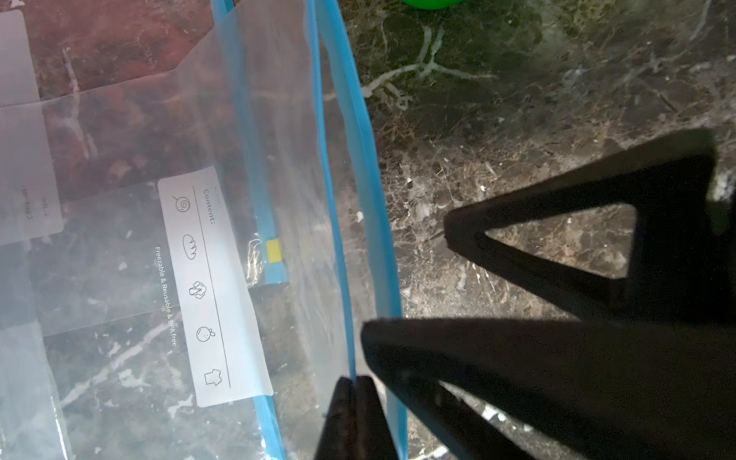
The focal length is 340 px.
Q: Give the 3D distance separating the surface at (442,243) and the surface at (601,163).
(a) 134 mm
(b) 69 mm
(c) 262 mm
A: (a)
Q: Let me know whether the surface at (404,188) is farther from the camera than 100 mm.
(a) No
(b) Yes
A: (b)
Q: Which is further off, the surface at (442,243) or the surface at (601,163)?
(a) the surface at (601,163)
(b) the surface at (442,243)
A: (b)
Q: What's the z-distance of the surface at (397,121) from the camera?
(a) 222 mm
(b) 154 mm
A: (a)
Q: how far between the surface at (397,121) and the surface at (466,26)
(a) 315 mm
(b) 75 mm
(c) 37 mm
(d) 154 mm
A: (b)
